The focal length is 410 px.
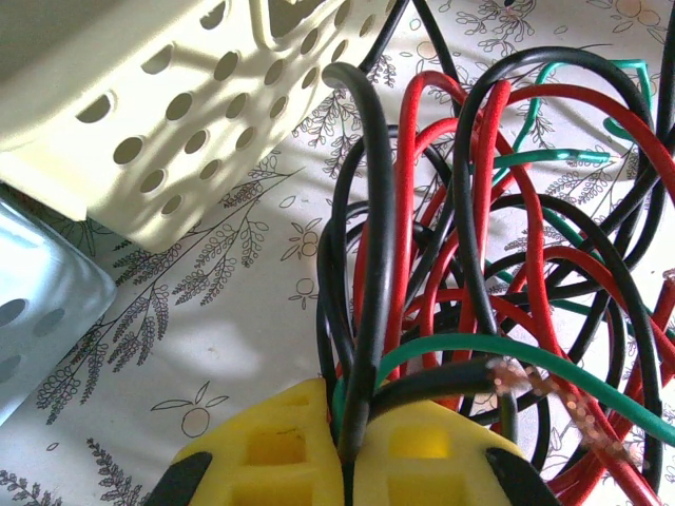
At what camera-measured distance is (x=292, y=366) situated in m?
0.127

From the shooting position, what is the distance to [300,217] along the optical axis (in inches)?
5.58

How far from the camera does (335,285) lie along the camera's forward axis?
0.086 meters

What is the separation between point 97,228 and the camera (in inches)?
5.42

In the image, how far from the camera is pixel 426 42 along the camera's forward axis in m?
0.166

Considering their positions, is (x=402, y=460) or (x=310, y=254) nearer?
(x=402, y=460)

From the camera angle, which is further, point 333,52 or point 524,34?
point 524,34

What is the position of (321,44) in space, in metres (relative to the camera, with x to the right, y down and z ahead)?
(-0.006, -0.063, 0.124)

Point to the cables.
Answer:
(464, 285)

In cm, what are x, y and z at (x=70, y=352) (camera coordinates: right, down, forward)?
(-8.4, 3.1, 12.6)

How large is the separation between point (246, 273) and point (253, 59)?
0.065 metres

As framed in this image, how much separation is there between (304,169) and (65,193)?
80mm

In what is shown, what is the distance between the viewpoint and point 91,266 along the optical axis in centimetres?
11.2

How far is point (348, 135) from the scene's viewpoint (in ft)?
0.499

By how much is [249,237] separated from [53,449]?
8.4 centimetres

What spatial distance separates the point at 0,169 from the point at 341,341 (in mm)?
65

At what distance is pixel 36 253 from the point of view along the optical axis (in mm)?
86
